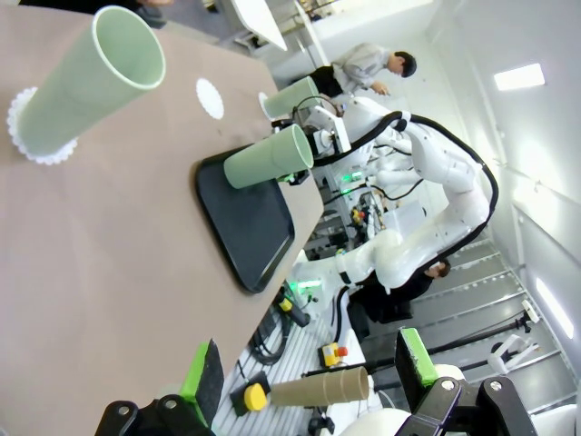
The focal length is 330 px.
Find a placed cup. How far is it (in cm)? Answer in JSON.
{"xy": [281, 154], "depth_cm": 57.0}
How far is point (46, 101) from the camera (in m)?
0.22
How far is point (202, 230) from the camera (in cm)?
51.9
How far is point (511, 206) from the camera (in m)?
3.78
